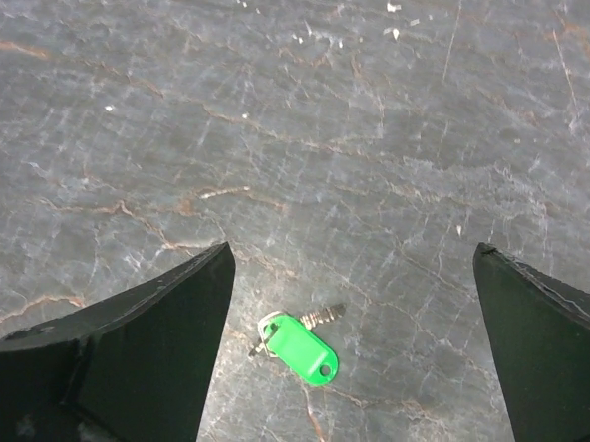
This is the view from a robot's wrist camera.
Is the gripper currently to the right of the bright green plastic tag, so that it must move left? Yes.
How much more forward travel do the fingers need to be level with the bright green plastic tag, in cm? 1.3
